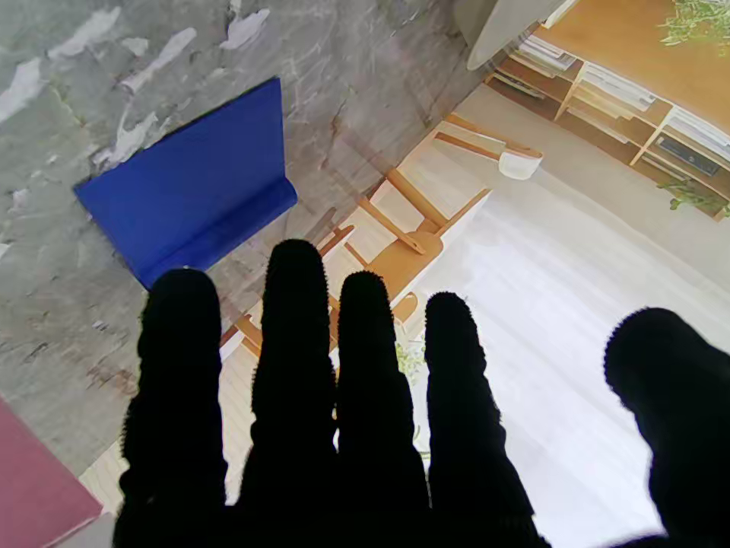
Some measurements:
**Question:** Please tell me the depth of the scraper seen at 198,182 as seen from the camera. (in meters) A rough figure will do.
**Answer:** 0.23 meters

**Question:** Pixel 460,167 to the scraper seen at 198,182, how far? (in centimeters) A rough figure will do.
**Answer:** 39 centimeters

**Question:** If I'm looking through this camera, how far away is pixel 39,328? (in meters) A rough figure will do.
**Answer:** 0.23 meters

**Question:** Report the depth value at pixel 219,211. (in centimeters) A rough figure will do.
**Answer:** 26 centimeters

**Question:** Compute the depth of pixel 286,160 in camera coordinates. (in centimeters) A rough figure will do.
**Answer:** 31 centimeters

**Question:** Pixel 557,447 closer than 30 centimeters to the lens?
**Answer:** No

